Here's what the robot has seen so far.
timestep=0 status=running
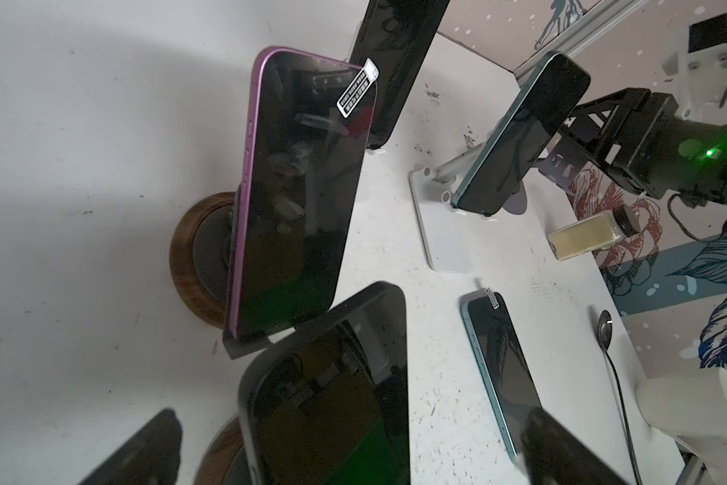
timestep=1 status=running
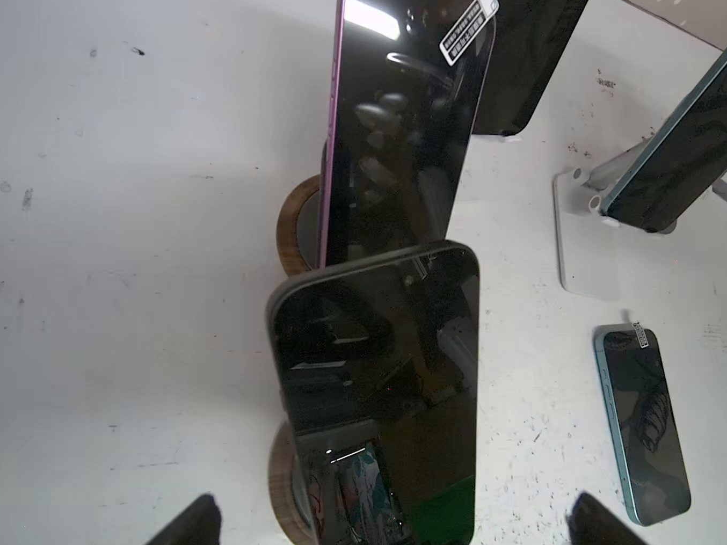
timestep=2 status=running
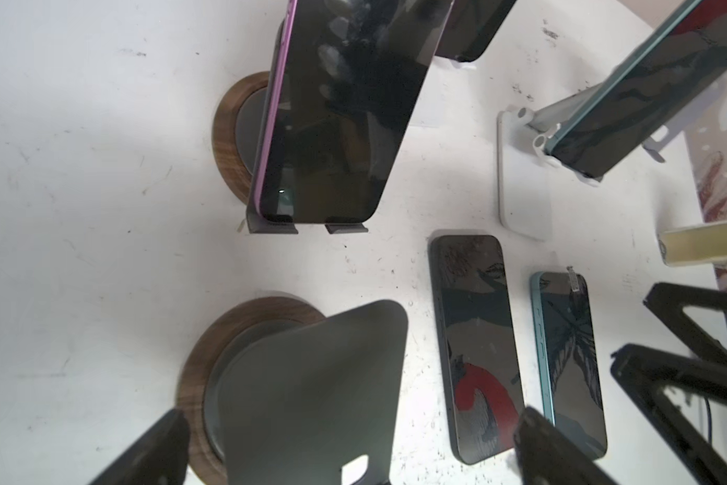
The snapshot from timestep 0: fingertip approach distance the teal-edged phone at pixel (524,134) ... 253 millimetres
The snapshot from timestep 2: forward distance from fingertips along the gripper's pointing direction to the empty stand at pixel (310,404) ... 16 millimetres
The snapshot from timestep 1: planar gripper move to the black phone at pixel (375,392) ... 5 millimetres to the left, then 9 millimetres up
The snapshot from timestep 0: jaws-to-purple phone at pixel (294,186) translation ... 27 millimetres to the left, then 23 millimetres up, then 104 millimetres forward
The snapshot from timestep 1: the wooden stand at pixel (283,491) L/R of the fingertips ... Left
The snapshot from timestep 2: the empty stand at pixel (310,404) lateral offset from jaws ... 13 millimetres to the left
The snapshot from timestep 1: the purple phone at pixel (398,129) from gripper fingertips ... 142 millimetres
